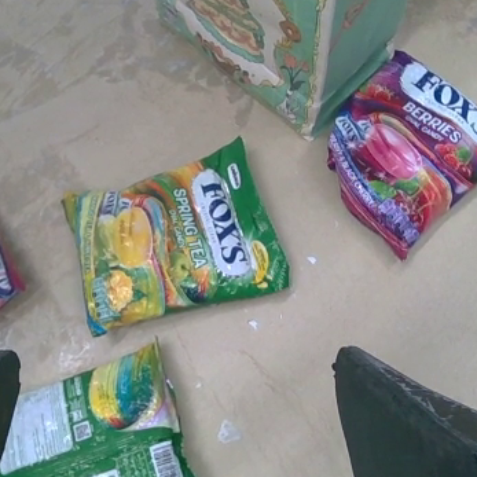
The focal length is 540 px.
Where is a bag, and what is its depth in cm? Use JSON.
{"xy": [413, 145], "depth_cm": 42.0}
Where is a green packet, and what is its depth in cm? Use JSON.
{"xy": [95, 472], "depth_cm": 37.1}
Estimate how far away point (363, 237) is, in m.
0.437
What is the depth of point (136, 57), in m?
0.525
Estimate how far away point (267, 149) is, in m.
0.474
